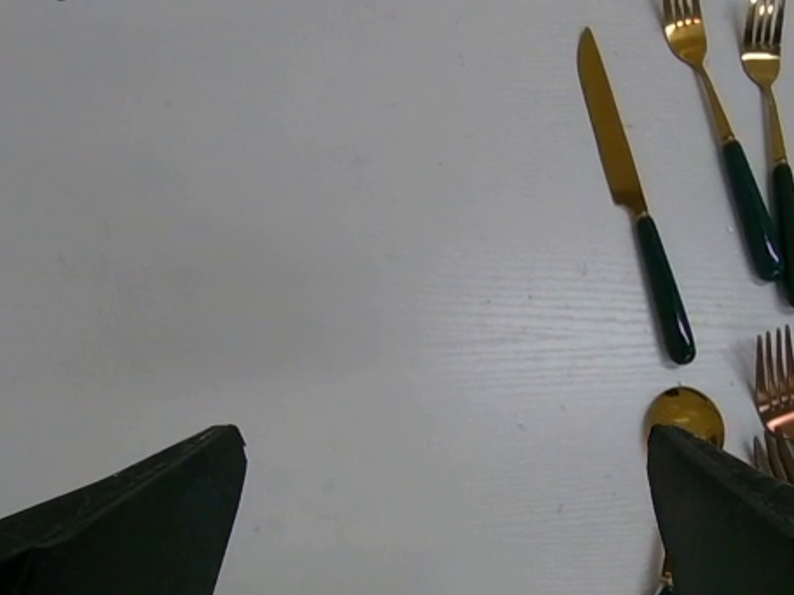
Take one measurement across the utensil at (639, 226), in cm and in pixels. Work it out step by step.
True span ~ 18.7 cm
Opposite edges: (579, 46), (685, 362)
Span in the image = sqrt((685 - 579)**2 + (362 - 46)**2) = 333 px
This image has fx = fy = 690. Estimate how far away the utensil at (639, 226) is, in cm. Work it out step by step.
Depth = focal length * true span / span in the image = 690 * 18.7 / 333 = 38.7 cm
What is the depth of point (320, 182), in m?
0.35
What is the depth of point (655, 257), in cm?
36.5
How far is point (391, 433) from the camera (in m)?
0.34
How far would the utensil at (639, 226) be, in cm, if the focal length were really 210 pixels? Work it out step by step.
Depth = focal length * true span / span in the image = 210 * 18.7 / 333 = 11.8 cm
